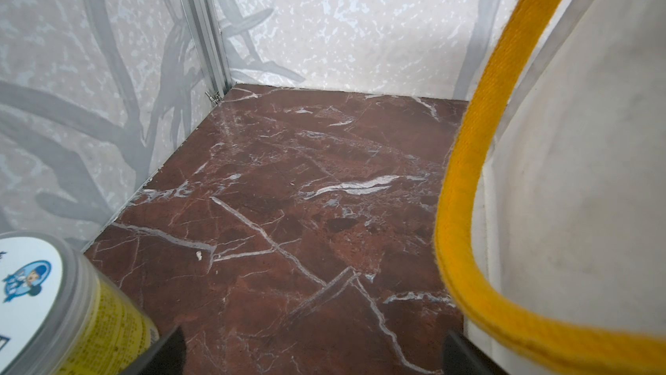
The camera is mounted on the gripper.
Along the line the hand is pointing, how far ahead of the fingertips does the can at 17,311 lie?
1.1 cm.
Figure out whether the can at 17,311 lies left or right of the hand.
Left.
